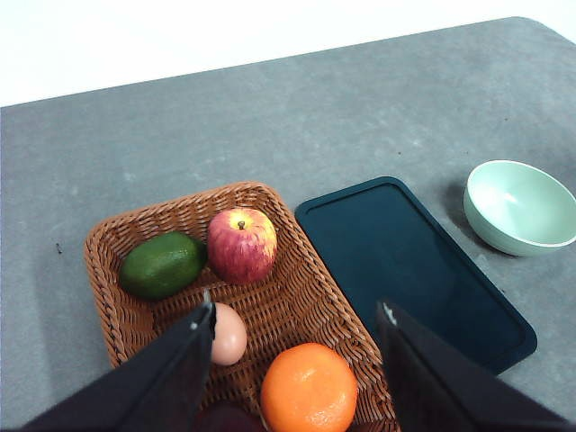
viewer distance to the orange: 31.5 centimeters
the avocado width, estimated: 5.7 centimeters
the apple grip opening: 6.7 centimeters
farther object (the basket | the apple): The basket
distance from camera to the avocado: 38.4 centimeters
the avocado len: 8.2 centimeters
